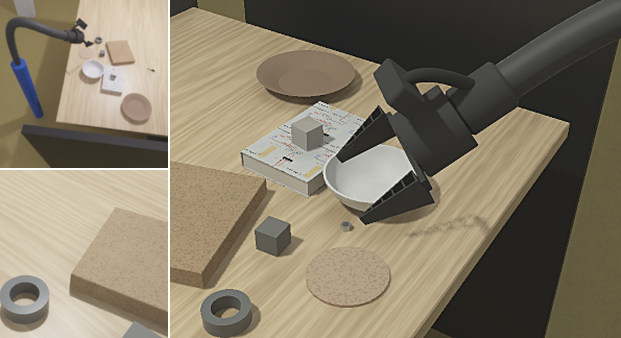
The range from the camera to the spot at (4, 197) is 17.2 in.
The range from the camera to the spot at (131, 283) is 11.5 in.
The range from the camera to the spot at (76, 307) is 11.5 in.
